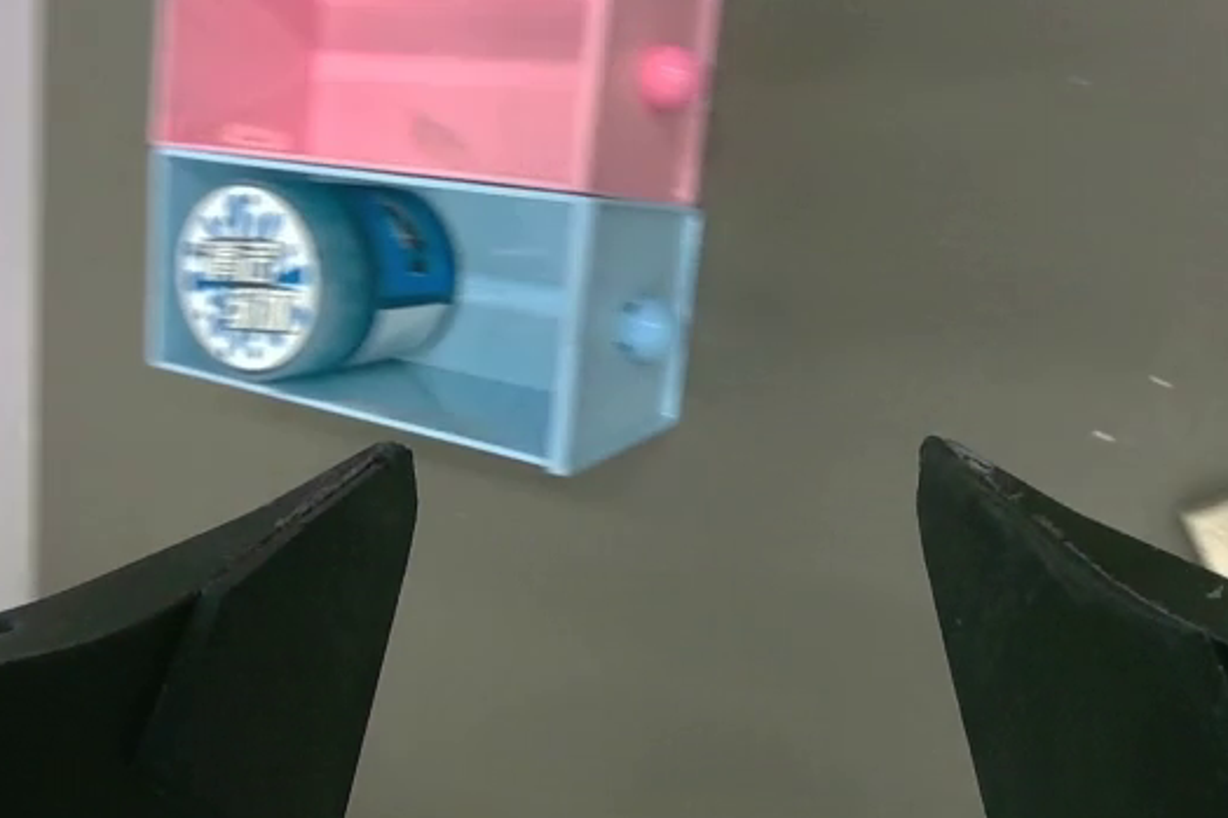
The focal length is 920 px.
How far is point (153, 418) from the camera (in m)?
0.415
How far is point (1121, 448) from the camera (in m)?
0.257
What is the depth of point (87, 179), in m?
0.425
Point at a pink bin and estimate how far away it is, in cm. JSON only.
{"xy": [530, 48], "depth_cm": 32.1}
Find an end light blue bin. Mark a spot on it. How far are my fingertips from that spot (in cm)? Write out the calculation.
Where the fingertips would meet: at (660, 466), depth ≈ 14.9 cm
End light blue bin: at (565, 371), depth ≈ 23.9 cm
Forward = object depth - fingertip depth = 23.9 - 14.9 = 9.0 cm
Right of the fingertips ≈ -2.4 cm
Down from the fingertips ≈ -1.3 cm
Distance = √(forward² + right² + down²) = √(9.0² + (-2.4)² + (-1.3)²) = 9.4 cm
